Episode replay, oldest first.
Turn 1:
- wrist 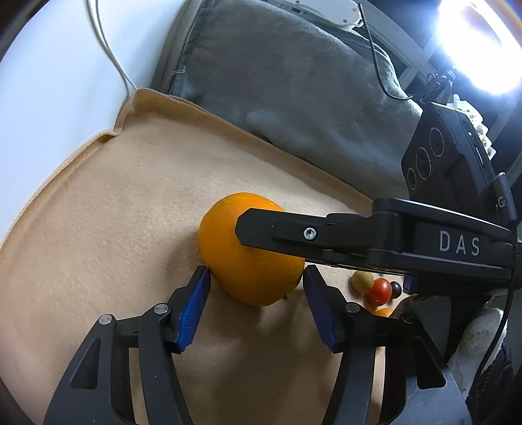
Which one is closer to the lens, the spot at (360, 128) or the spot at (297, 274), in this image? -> The spot at (297, 274).
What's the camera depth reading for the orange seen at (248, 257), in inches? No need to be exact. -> 4 in.
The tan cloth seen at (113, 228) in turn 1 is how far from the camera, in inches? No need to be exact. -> 5 in.
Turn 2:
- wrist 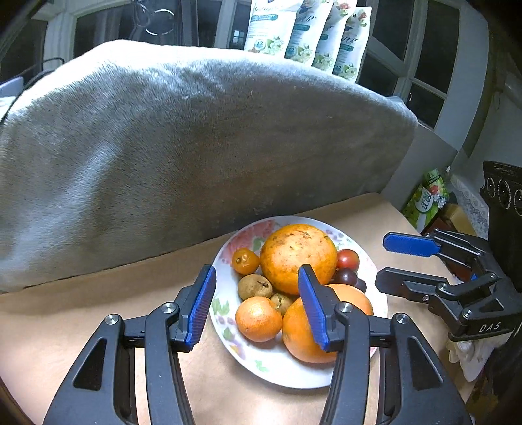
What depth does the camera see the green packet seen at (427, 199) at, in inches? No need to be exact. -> 20 in.
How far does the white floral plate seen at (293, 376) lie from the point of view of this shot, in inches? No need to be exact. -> 5 in.
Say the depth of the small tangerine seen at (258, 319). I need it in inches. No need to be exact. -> 5 in.
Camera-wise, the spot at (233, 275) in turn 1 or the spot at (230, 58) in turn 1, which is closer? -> The spot at (233, 275) in turn 1.
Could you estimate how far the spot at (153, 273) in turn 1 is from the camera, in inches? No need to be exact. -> 5 in.
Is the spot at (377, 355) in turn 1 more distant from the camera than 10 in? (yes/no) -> No.
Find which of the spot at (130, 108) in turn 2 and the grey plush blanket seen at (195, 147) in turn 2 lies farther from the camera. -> The grey plush blanket seen at (195, 147) in turn 2.
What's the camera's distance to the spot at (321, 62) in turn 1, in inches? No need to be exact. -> 7 in.
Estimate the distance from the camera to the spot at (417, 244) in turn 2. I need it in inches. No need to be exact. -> 6 in.
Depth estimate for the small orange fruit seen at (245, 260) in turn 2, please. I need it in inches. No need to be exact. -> 7 in.
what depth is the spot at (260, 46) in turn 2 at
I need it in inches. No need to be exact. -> 10 in.
